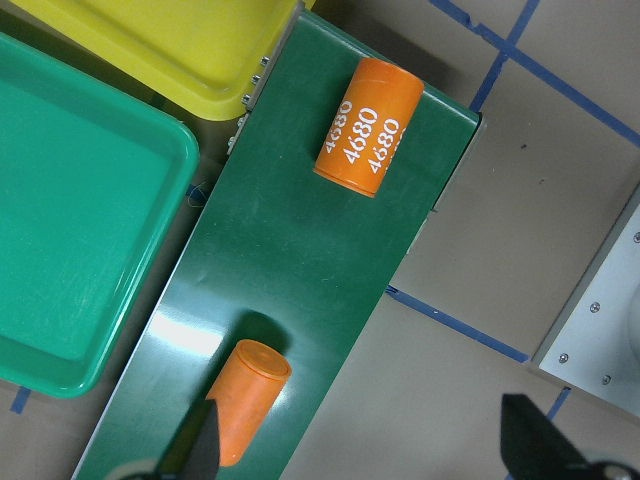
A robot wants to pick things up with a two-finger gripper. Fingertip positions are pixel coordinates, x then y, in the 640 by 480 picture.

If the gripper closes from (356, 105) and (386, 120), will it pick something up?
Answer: No

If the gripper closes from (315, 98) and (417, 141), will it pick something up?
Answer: Yes

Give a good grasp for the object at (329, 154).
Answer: [[320, 107], [406, 148]]

